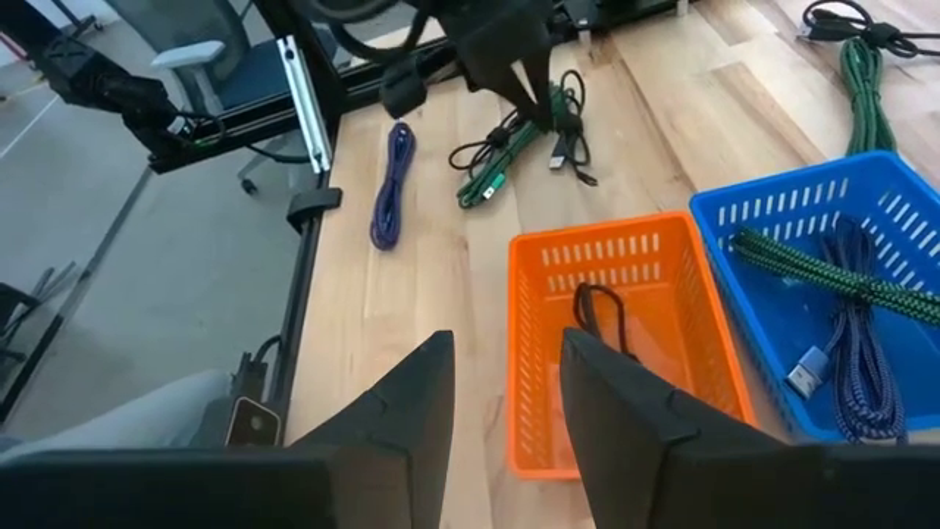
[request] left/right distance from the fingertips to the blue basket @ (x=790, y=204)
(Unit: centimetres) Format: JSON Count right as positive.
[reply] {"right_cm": 19}
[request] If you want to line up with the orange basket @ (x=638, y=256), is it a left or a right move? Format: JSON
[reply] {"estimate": "right"}
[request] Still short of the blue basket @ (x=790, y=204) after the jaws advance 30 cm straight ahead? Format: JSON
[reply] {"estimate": false}
